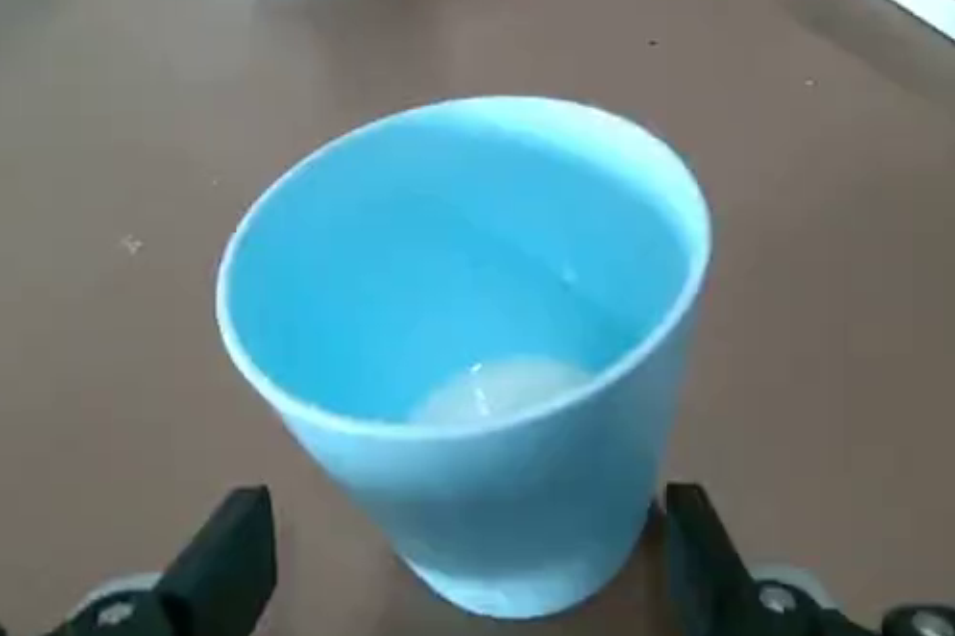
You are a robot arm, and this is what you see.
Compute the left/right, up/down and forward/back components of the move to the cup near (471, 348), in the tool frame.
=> left by 2 millimetres, then up by 25 millimetres, then forward by 24 millimetres
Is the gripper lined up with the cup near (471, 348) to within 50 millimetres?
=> yes
